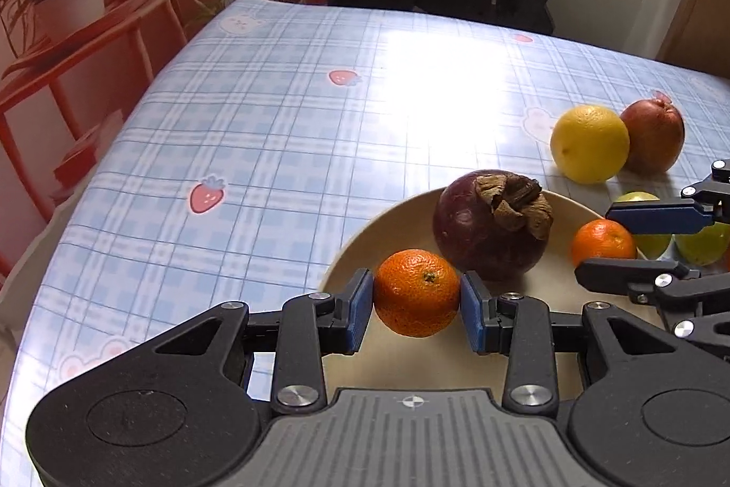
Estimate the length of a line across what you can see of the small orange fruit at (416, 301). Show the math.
True span: about 3.4 cm
Edge pixels: (416, 249), (416, 336)
Span in the image = 336 - 249 = 87 px
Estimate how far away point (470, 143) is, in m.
0.293
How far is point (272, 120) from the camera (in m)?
0.288
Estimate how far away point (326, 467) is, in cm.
4.4
